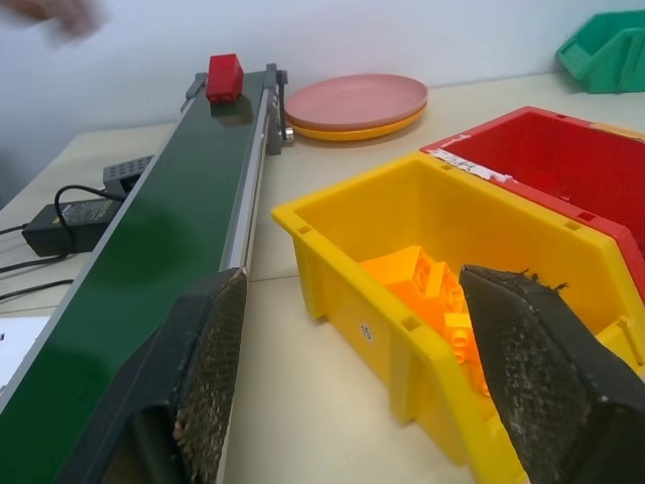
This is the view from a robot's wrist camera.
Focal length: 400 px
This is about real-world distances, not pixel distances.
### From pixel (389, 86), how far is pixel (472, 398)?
Estimated: 0.533 metres.

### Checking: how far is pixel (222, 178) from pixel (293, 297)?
0.110 metres or so.

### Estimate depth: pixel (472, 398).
0.149 metres or so.

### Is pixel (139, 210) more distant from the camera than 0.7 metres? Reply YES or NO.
NO

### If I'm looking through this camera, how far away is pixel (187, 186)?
It's 0.313 metres away.

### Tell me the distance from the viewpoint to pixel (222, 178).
Depth: 0.314 metres.

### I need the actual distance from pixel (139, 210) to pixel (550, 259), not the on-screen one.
About 0.269 metres apart.

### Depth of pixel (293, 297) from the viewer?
0.294 metres.

